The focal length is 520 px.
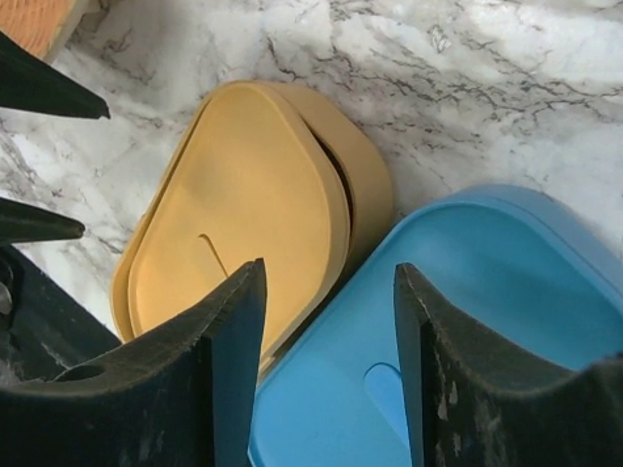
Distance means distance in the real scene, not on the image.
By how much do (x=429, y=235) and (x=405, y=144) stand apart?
64mm

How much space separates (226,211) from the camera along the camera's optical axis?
0.24 metres

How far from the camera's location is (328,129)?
0.21 m

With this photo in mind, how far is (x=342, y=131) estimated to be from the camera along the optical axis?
0.22 meters

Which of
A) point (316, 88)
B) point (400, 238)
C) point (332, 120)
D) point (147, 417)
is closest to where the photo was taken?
point (147, 417)

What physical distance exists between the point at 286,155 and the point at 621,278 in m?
0.13

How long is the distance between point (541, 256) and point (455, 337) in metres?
0.09

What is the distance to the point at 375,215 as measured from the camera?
21.2cm

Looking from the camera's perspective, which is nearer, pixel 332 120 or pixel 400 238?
pixel 400 238

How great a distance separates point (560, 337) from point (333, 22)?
169 mm

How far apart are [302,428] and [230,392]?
5.85 inches

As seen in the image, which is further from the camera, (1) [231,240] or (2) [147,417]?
(1) [231,240]

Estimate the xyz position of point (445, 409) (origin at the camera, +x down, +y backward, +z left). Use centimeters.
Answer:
(2.3, -6.7, -1.7)

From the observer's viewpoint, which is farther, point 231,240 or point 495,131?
point 231,240

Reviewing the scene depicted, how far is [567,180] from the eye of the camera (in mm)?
197

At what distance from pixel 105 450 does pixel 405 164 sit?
198 mm

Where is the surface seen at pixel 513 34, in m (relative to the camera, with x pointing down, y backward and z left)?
(-0.080, -0.196, -0.081)

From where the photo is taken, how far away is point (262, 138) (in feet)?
0.69

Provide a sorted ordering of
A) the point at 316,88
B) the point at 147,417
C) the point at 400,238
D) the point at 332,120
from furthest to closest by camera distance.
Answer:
1. the point at 316,88
2. the point at 332,120
3. the point at 400,238
4. the point at 147,417

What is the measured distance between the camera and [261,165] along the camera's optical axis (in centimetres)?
21.6

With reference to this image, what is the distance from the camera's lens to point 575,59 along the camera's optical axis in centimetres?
18.6

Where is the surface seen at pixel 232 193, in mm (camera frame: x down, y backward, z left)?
(-18, -231, 35)

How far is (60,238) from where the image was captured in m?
0.22
